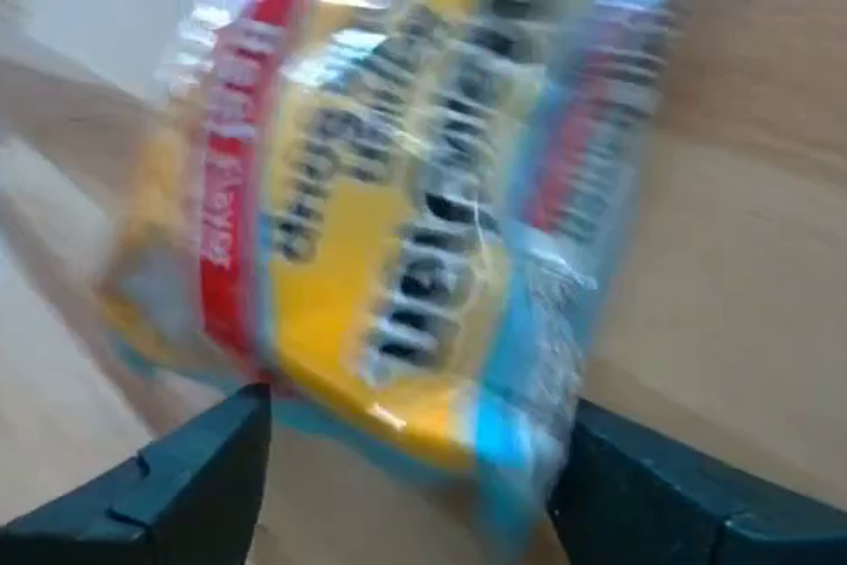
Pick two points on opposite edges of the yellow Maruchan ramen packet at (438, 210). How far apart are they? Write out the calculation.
Real span: about 9.9 cm
Opposite edges: (152, 134), (616, 258)
Apparent span = sqrt((616 - 152)^2 + (258 - 134)^2) = 480 px
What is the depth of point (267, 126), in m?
0.10
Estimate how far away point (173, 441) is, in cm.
7.8
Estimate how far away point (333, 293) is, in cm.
9.5
